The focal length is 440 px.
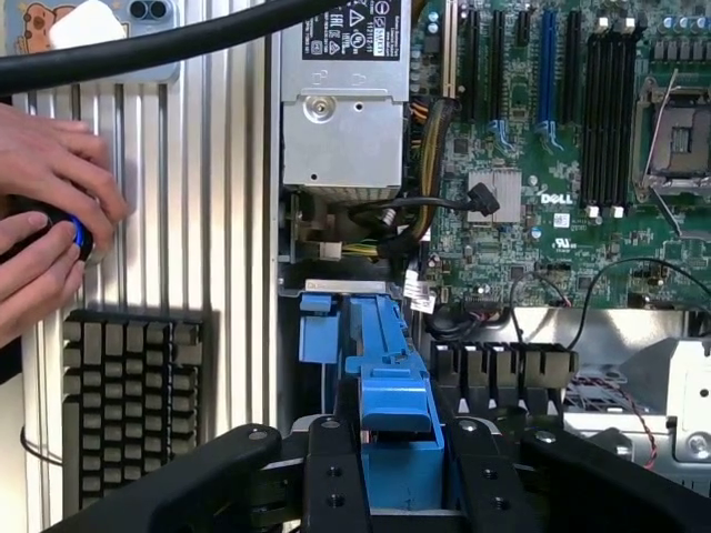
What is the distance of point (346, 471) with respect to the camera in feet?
0.282

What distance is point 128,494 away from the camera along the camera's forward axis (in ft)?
0.265

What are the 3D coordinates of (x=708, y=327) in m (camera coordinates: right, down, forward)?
(0.316, 0.050, 0.386)

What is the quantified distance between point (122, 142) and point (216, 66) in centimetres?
11.1

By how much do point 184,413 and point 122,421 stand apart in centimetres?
5.9

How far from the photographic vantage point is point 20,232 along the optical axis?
324 mm

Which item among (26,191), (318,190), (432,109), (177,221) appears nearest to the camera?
(318,190)

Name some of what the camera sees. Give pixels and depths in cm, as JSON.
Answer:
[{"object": "blue carrier", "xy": [394, 400], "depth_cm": 11.8}, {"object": "keyboard", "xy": [128, 400], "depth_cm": 38.1}]

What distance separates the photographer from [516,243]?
37.6 centimetres

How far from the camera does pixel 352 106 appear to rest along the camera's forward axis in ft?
0.739

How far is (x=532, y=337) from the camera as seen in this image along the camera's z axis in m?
0.390

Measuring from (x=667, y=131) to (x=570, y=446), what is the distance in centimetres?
37.2

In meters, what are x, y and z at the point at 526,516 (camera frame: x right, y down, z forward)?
(0.029, 0.041, 0.073)

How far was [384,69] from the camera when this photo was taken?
222 millimetres

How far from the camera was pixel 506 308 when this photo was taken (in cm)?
38.5

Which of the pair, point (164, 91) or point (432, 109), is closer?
point (432, 109)

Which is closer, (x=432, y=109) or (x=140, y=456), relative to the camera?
(x=432, y=109)

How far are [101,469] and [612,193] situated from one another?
1.669 ft
